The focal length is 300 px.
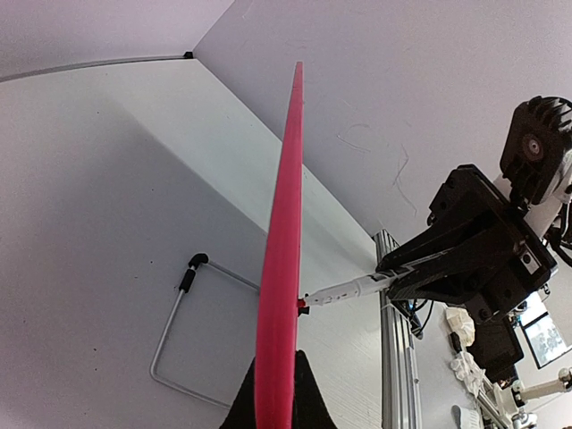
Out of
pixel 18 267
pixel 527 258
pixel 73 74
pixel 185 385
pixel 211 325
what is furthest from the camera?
pixel 73 74

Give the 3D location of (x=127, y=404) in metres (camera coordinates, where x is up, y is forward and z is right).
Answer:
(-0.152, 0.186, -0.118)

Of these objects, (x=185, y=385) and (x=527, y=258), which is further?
(x=185, y=385)

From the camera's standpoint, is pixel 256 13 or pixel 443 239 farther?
pixel 256 13

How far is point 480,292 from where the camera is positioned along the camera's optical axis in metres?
0.169

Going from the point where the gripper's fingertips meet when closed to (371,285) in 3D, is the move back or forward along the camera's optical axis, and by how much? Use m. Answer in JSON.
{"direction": "forward", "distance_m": 0.057}

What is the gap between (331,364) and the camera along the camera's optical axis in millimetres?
386

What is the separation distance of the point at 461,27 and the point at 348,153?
0.461 meters

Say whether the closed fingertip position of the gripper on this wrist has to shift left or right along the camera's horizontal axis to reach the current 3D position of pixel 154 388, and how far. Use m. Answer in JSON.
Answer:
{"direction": "left", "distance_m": 0.103}

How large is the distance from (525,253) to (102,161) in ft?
1.337

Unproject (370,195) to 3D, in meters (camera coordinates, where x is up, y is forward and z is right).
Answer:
(0.041, 0.820, 0.258)

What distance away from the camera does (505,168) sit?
141 millimetres

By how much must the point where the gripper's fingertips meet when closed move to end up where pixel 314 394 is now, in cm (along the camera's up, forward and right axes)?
(0.3, -2.2, 1.0)

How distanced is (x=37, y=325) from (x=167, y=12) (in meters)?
0.582

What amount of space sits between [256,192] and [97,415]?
41.6cm

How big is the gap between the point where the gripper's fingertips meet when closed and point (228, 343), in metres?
0.227

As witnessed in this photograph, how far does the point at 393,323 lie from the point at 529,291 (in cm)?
48.8

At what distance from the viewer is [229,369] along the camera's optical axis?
0.276 m

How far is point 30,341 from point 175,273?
0.167 metres

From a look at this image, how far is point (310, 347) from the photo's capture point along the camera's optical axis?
0.381 metres

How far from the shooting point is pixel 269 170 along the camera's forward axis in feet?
2.012

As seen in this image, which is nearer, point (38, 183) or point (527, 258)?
point (527, 258)

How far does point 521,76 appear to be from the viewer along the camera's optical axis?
571 mm

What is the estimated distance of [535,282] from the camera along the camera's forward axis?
0.140 meters

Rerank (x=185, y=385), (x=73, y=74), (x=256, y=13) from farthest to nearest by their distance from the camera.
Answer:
(x=256, y=13)
(x=73, y=74)
(x=185, y=385)

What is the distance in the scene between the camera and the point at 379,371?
0.456 m

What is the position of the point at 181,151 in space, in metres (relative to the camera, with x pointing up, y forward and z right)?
(0.089, 0.442, -0.145)
